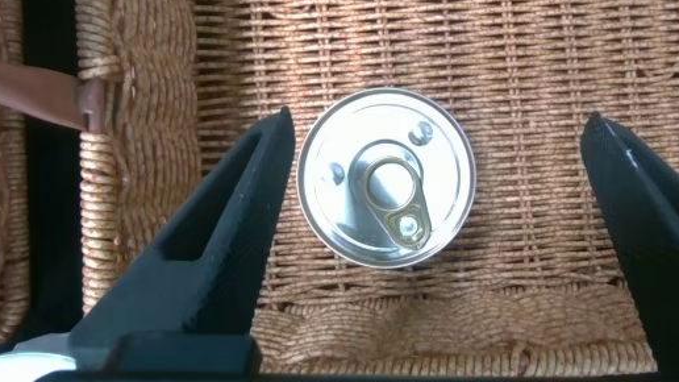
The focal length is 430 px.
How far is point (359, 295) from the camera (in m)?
0.19
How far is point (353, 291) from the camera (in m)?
0.19
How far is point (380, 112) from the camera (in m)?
0.16
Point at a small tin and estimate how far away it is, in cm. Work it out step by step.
Position in the image: (386, 163)
Opposite edges: (323, 114), (449, 241)
Apparent span = √((449 - 323)² + (241 - 114)²) = 179 px
Actual span ≈ 6.4 cm
Distance = focal length × actual span / apparent span = 430 × 6.4 / 179 = 15.4 cm
